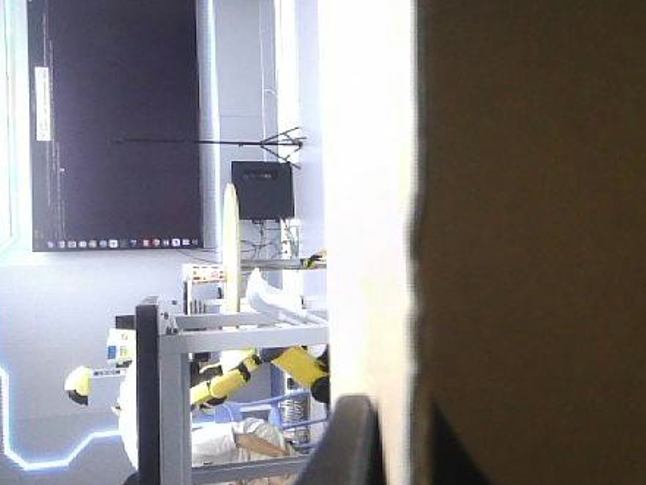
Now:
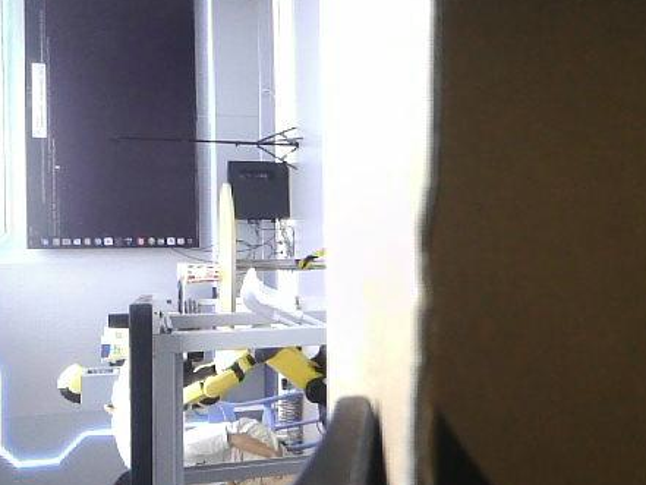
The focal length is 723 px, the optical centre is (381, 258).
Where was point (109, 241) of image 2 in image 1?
[114, 243]
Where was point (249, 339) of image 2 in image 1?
[255, 339]
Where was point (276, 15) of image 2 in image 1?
[277, 15]
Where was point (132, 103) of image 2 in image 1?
[135, 105]
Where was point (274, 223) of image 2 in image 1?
[279, 223]
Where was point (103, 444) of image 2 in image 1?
[110, 445]
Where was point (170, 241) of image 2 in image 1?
[175, 242]
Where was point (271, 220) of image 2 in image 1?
[276, 220]
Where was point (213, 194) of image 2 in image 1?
[217, 194]
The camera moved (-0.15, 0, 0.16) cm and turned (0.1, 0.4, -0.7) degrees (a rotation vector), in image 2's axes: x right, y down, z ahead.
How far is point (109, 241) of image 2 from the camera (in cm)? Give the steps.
Same point in image 1: (114, 243)
Lens distortion: small
With the camera's turn undone = (114, 243) rotated by (-0.1, -0.4, 0.7) degrees = (108, 241)
Disparity in x = 108 - 109 = -1 px, too small to triangulate
Depth: about 518.1 cm
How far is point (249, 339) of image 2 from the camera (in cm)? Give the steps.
Same point in image 1: (255, 339)
Lens distortion: small
With the camera's turn undone = (255, 339) rotated by (-0.1, -0.4, 0.7) degrees = (249, 339)
Disparity in x = 249 - 249 = 0 px, too small to triangulate
Depth: about 184.6 cm
